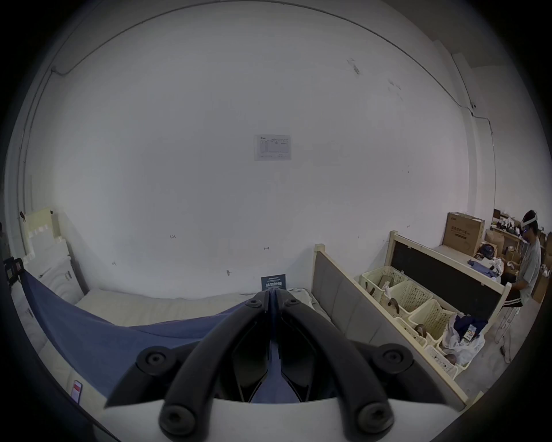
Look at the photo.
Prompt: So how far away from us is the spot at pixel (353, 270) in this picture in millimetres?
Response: 1307

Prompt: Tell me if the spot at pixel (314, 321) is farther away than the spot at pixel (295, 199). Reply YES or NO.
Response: NO

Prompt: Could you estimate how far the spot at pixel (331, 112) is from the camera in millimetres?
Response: 954

